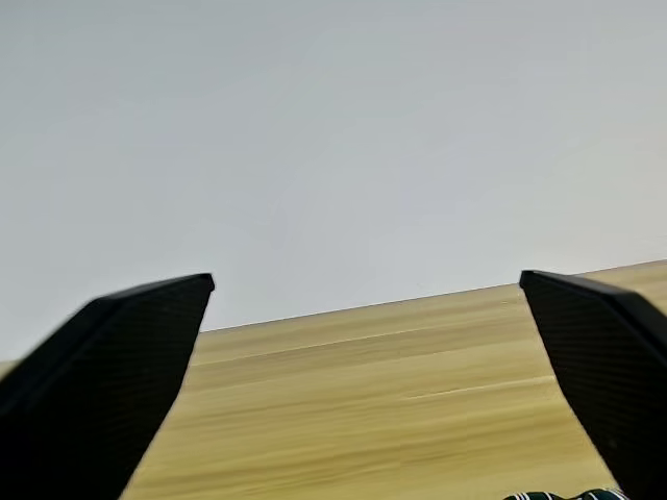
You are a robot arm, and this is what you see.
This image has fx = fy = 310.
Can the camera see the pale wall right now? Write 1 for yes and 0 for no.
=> 1
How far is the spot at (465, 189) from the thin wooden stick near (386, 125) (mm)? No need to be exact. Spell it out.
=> not in the image
